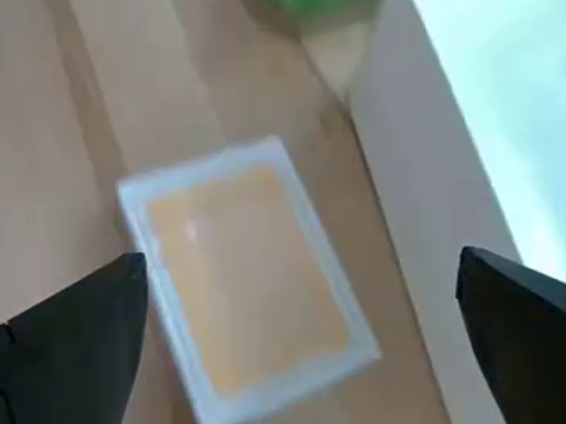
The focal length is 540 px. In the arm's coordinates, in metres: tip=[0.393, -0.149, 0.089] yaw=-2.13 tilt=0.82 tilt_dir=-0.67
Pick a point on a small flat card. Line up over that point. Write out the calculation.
Small flat card: pixel (246, 281)
Where the gripper would land: (266, 349)
Error right in the picture ≈ -0.008 m
Error up in the picture ≈ 0.022 m
Picture right, in the arm's axes = (cos(yaw), sin(yaw)) = (cos(-2.13), sin(-2.13)) = (-0.531, -0.848)
Picture up, in the arm's axes = (-sin(yaw), cos(yaw)) = (0.848, -0.531)
Move = error right × picture right + error up × picture up = -0.008 × (-0.531, -0.848) + 0.022 × (0.848, -0.531) = (0.023, -0.005) m
Target = tip + move = (0.393, -0.149) + (0.023, -0.005) = (0.416, -0.154) m
Distance to move = √(0.023² + (-0.005)²) = 0.024 m
Lined up before the move (within 0.02 m)? 0.024 ≥ 0.02, so no
